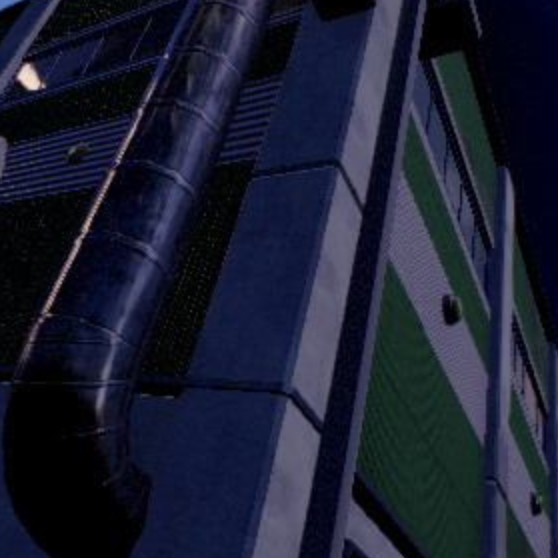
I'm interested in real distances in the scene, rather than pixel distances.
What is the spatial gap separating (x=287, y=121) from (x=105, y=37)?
641cm

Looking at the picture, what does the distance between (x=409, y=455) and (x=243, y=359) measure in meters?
3.94

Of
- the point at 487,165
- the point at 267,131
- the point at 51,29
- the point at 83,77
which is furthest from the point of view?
the point at 487,165

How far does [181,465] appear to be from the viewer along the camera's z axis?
5149mm

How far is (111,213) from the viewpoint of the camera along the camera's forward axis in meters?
5.28

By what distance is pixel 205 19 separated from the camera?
22.1 ft

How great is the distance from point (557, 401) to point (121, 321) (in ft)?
62.4

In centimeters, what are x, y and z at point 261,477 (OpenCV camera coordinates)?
(-17, 143, 486)

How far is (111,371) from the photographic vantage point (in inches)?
185

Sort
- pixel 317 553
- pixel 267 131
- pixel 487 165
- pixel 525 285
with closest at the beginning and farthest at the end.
pixel 317 553 < pixel 267 131 < pixel 487 165 < pixel 525 285

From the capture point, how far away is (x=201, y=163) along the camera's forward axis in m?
5.93

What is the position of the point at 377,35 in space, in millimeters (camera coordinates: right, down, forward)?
(1133, -2968, 7952)

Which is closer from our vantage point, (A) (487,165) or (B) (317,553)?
(B) (317,553)

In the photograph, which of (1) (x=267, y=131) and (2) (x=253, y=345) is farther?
(1) (x=267, y=131)

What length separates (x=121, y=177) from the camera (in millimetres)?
5515

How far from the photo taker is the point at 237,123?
7.99 m

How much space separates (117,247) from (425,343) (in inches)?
228

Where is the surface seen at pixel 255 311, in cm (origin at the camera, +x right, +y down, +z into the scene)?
(-24, 27, 579)

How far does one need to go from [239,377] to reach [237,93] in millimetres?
3040

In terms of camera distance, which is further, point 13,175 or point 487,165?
point 487,165

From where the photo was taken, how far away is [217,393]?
5.43 meters

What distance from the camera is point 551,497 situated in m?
19.7

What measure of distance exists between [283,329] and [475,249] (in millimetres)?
9376
